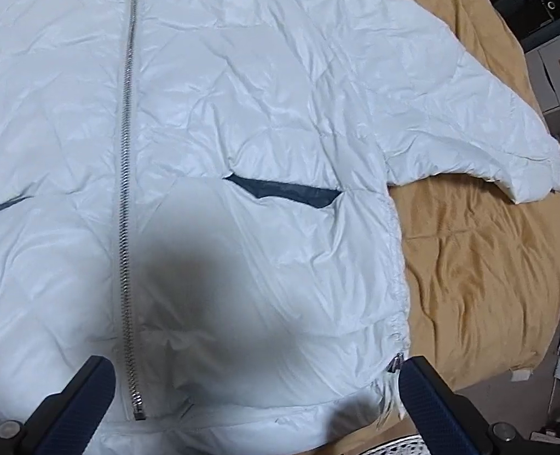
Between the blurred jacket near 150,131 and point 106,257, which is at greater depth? the blurred jacket near 150,131
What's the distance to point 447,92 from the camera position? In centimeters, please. 42.2 cm
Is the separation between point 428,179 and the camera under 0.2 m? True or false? false
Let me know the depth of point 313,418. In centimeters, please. 27.2 cm
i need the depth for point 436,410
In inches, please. 3.3 in
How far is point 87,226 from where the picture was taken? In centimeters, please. 26.7 cm
